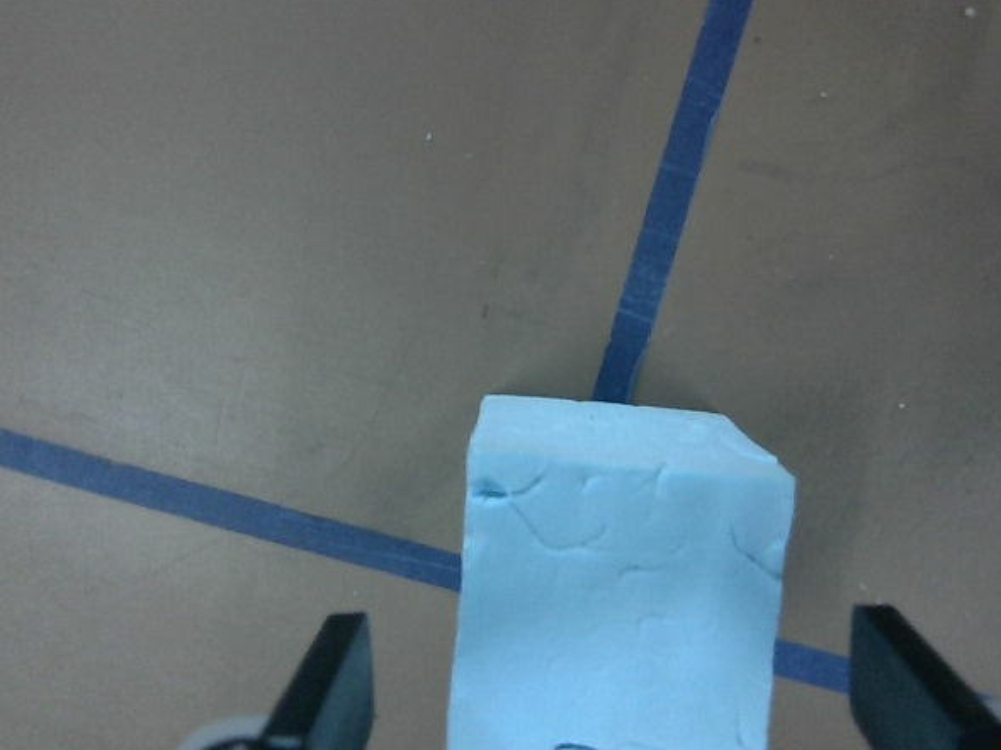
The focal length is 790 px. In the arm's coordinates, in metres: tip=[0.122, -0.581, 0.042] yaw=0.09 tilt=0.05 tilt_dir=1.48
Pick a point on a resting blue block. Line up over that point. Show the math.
Resting blue block: at (629, 528)
Going straight down, the gripper lands at: (605, 626)
Error right in the picture ≈ 0.003 m
Error up in the picture ≈ 0.026 m
Picture right, in the arm's axes = (cos(yaw), sin(yaw)) = (cos(0.09), sin(0.09)) = (0.996, 0.090)
Picture up, in the arm's axes = (-sin(yaw), cos(yaw)) = (-0.090, 0.996)
Move = error right · picture right + error up · picture up = 0.003 · (0.996, 0.090) + 0.026 · (-0.090, 0.996) = (0.001, 0.026) m
New position = tip + move = (0.122, -0.581) + (0.001, 0.026) = (0.123, -0.555) m
Distance to move = √(0.001² + 0.026²) = 0.026 m
Already lined up (within 0.02 m)? 0.026 ≥ 0.02, so no
